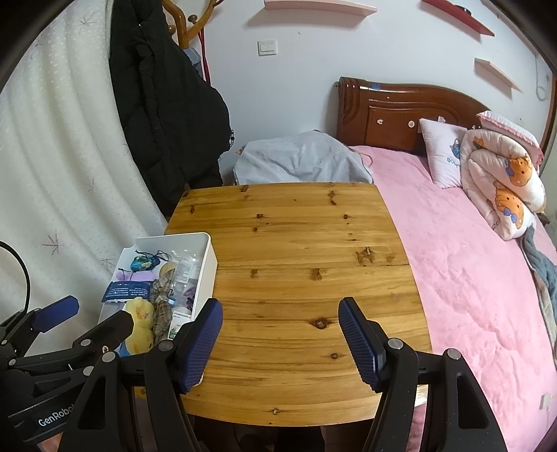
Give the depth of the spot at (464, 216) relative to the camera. 0.689 metres
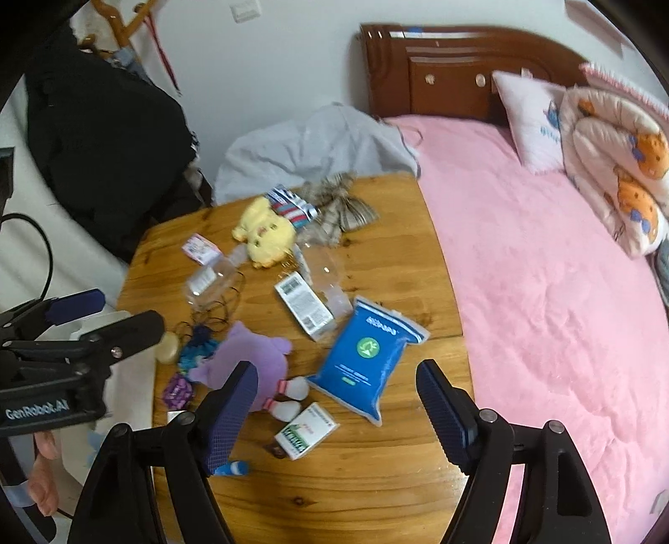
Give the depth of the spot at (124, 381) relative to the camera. 0.252 metres
